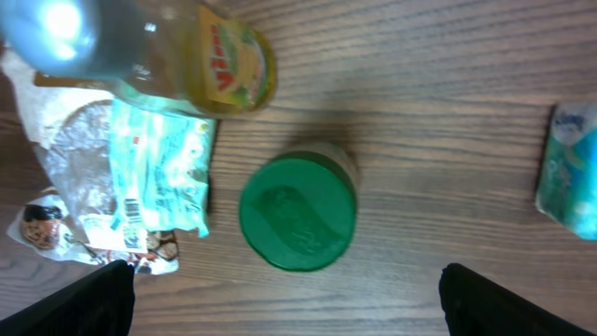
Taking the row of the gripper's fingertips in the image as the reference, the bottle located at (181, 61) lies above it.
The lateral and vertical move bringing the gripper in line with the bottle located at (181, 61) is 0.045 m to the left and 0.060 m up.
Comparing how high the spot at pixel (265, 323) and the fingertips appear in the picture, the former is lower.
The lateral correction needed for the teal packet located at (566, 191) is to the right.
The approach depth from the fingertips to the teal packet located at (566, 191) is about 0.084 m.
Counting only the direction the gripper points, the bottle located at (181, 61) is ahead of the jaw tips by 0.054 m.
